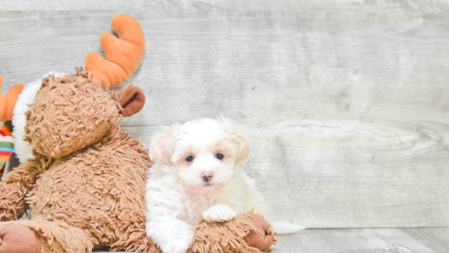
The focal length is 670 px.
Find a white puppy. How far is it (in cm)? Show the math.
Position in the image: (198, 182)
Endpoints: (158, 246), (234, 125)
Apparent span = sqrt((234 - 158)^2 + (246 - 125)^2) = 143 px
Actual span: about 15.5 cm
Depth = focal length * actual span / apparent span = 670 * 15.5 / 143 = 72.6 cm
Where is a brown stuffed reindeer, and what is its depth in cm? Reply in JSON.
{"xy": [79, 166], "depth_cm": 75.2}
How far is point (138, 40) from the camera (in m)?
0.82
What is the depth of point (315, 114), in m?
0.87
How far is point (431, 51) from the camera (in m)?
0.87
